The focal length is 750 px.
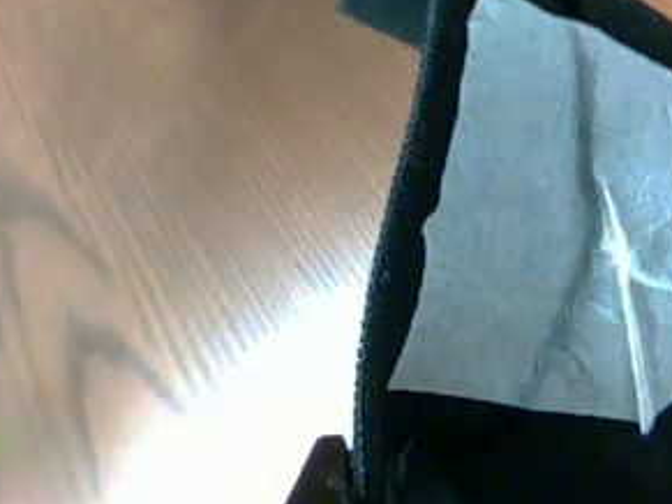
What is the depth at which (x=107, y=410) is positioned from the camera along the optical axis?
0.360 m

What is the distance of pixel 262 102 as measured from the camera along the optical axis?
319 millimetres

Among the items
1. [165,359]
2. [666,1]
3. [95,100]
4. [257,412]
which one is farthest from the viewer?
[95,100]

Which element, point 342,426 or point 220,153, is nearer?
point 342,426

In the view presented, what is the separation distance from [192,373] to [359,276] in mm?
93

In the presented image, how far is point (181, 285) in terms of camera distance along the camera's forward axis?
339mm

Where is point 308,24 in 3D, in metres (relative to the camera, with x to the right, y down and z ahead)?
(-0.011, -0.095, 0.308)

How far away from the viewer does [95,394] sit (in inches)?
14.32

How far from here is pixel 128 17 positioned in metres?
0.358

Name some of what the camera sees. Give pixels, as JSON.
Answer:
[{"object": "white inner tag", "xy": [603, 246]}]

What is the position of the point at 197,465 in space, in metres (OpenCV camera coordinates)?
(-0.060, 0.093, 0.333)

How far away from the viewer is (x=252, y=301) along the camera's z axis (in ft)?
1.049

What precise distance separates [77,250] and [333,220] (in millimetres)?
144

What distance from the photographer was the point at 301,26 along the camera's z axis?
309 millimetres

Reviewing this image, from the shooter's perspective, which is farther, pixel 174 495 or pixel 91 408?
pixel 91 408

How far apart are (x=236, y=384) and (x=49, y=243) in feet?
0.430

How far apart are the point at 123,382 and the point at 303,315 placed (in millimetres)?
104

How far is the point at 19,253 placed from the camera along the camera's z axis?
0.392 m
